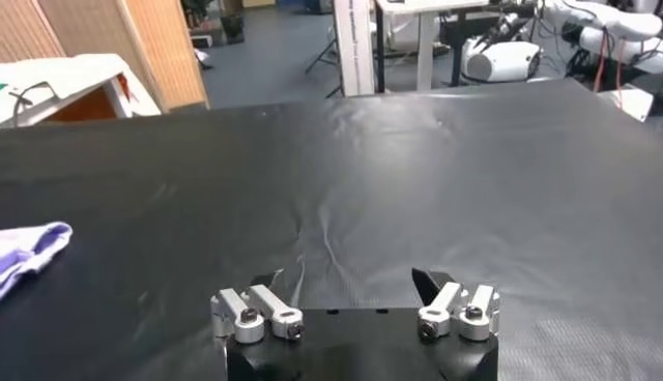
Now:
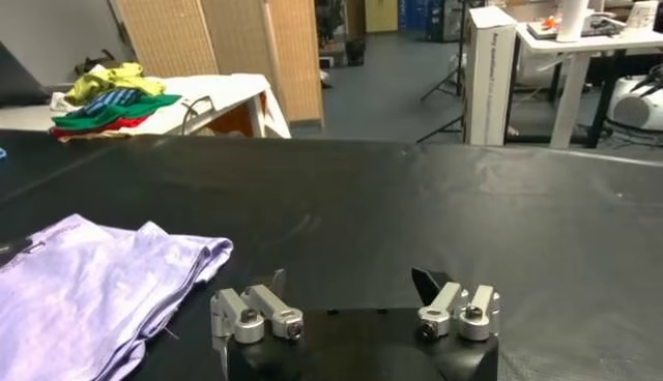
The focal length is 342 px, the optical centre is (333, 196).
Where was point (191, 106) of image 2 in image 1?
[21, 95]
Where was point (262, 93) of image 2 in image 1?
[120, 75]
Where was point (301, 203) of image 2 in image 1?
[157, 176]
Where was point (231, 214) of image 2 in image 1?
[76, 201]
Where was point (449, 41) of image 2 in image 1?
[325, 13]
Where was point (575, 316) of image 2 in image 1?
[399, 224]
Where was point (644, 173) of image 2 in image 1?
[460, 105]
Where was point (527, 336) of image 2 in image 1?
[361, 248]
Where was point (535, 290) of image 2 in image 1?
[370, 211]
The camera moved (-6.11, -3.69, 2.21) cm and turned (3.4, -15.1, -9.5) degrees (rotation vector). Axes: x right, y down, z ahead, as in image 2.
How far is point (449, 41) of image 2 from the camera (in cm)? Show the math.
Match in image 1: (325, 13)
Lens distortion: small
With the camera's turn undone = (325, 13) rotated by (-3.4, 15.1, 9.5) degrees = (445, 40)
Disparity in x = 445 - 449 = -4 px, too small to triangulate
Depth by eye ≈ 555.1 cm
